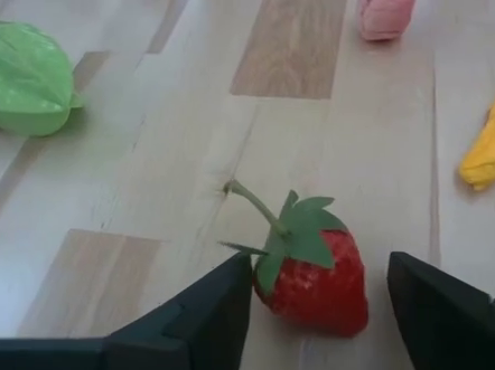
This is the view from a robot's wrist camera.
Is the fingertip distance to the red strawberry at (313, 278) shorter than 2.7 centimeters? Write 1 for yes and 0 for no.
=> 1
